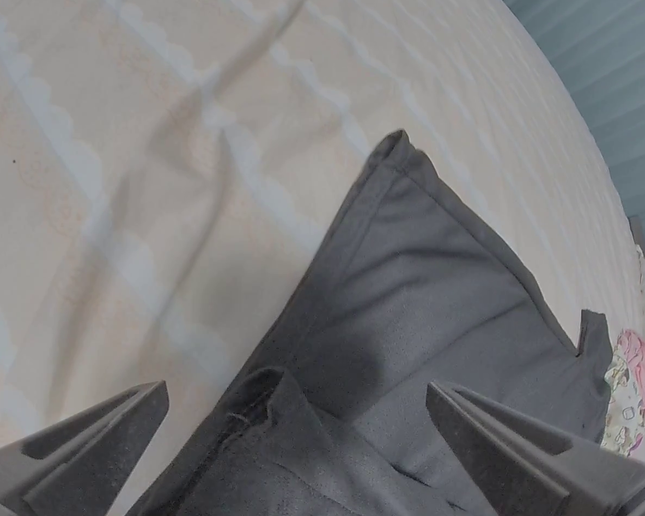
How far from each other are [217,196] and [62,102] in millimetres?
99

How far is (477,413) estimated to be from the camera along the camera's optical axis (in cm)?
7.0

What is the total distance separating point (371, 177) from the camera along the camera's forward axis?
0.169 metres

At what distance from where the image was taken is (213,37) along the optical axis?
0.467 ft

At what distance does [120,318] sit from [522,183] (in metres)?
0.391

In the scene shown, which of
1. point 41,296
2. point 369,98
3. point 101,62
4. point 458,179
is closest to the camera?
point 41,296

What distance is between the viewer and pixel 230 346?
12.1cm

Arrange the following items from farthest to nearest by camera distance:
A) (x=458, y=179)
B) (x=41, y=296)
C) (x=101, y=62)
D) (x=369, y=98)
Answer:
1. (x=458, y=179)
2. (x=369, y=98)
3. (x=101, y=62)
4. (x=41, y=296)

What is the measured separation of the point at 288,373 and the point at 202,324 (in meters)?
0.044

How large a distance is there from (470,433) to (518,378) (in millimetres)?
203

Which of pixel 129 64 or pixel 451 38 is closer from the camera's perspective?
pixel 129 64

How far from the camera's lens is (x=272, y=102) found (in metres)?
0.148

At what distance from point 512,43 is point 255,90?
720 mm

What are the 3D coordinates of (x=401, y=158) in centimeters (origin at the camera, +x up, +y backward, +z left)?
(6.2, -17.2, -5.1)

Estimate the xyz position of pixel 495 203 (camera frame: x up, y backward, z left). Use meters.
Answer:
(0.051, -0.248, -0.166)

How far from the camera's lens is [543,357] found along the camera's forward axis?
24.3 cm

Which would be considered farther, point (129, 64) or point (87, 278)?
point (129, 64)

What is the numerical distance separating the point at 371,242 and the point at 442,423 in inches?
3.91

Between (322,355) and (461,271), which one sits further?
(461,271)

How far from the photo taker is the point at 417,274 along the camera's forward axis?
0.561 ft

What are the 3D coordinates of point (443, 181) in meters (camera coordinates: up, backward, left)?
(0.055, -0.196, -0.088)

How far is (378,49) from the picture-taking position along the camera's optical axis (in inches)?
8.43

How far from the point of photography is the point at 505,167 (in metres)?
0.277
